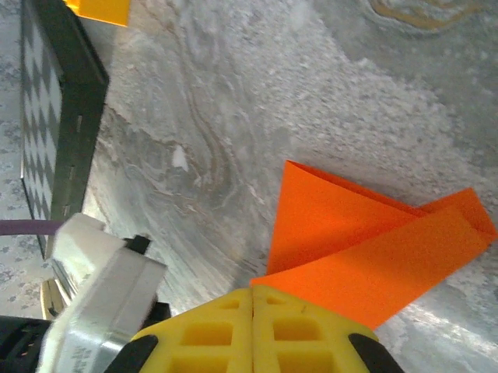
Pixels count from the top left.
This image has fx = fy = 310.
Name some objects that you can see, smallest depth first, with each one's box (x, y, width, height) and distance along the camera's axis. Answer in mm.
orange folded paper: [252, 162, 245, 165]; 117 mm
checkered chess board box: [21, 0, 87, 221]; 277 mm

